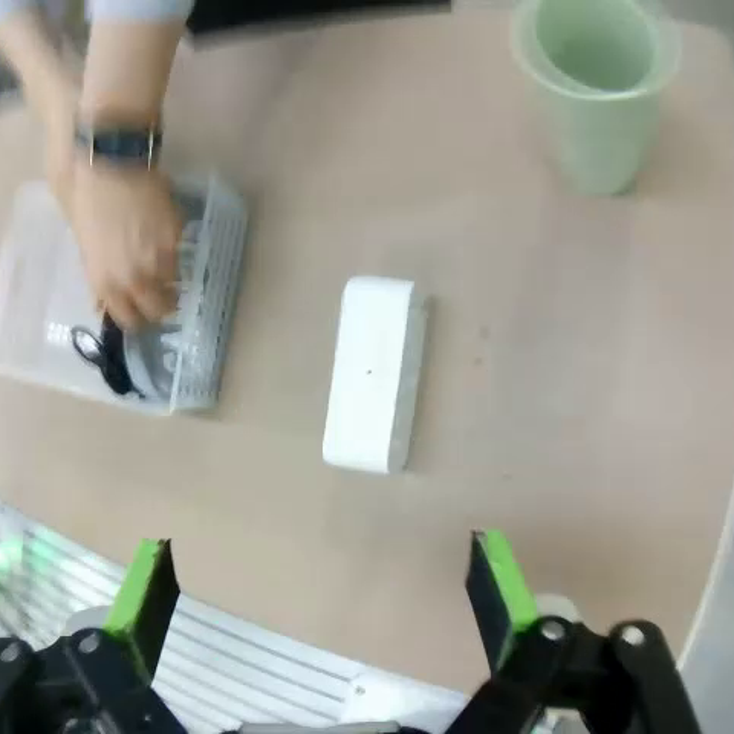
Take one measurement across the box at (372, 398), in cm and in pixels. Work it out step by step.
True size: about 13.2 cm
Endpoints: (363, 470), (389, 277)
Apparent size = sqrt((389 - 363)^2 + (470 - 277)^2) = 195 px
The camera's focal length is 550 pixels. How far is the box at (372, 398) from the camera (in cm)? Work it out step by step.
Depth = focal length * true size / apparent size = 550 * 13.2 / 195 = 37.2 cm
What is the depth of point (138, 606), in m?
0.122
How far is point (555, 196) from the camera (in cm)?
37.9
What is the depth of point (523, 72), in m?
0.391
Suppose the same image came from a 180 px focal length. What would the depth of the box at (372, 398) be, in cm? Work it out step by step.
Depth = focal length * true size / apparent size = 180 * 13.2 / 195 = 12.2 cm
